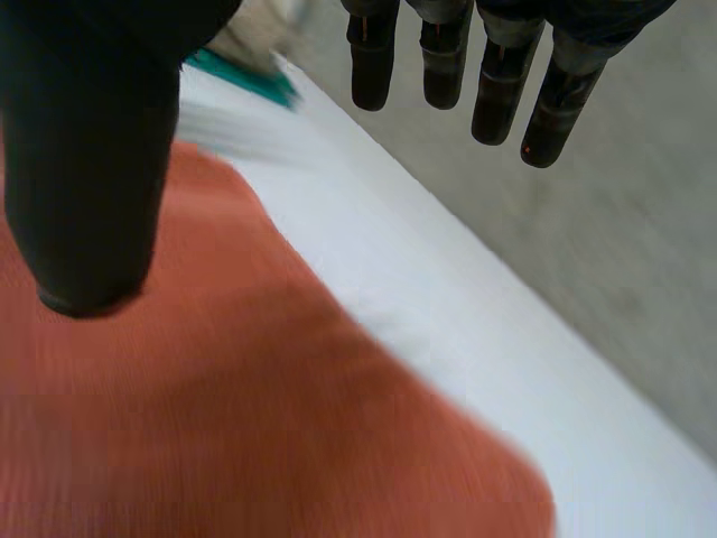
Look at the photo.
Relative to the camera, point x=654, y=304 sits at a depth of 0.526 m.
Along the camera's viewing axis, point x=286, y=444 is 0.200 m out.
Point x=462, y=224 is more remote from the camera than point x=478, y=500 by 0.423 m.
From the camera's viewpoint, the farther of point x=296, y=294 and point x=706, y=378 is point x=706, y=378.
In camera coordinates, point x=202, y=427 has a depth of 0.185 m.
